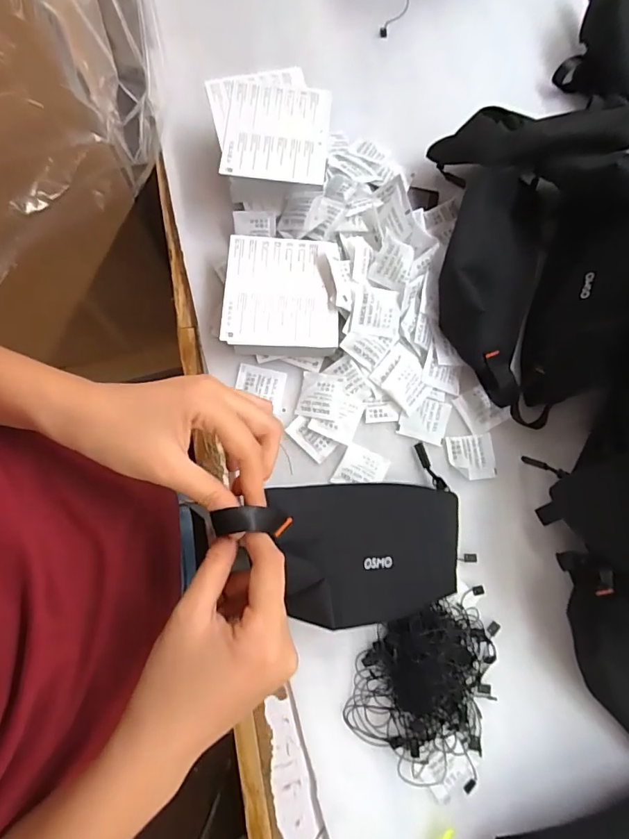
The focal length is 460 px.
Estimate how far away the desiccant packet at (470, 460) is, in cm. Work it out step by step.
Opposite edges: (446, 457), (494, 457)
Actual span ≈ 4.3 cm
Apparent span = 494 - 446 = 48 px
Depth = focal length * actual span / apparent span = 460 * 4.3 / 48 = 41.2 cm
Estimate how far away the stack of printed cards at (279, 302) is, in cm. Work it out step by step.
Opposite edges: (279, 238), (279, 352)
Actual span ≈ 10.3 cm
Apparent span = 352 - 238 = 114 px
Depth = focal length * actual span / apparent span = 460 * 10.3 / 114 = 41.6 cm
